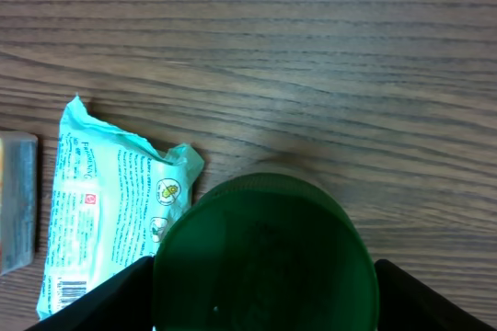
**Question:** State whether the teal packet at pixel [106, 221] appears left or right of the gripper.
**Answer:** I'd say left.

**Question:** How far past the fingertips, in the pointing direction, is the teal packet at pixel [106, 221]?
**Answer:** 0.051 metres or so.

